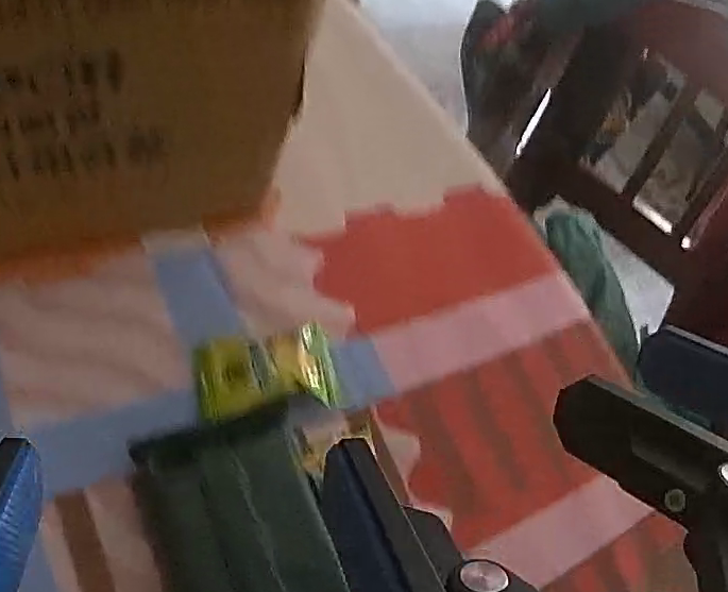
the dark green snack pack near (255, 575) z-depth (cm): 17.1
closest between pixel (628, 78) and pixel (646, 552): pixel (646, 552)
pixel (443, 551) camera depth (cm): 9.1
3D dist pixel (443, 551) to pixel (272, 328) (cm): 14.8
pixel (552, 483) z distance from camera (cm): 23.2
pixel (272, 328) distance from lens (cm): 23.0
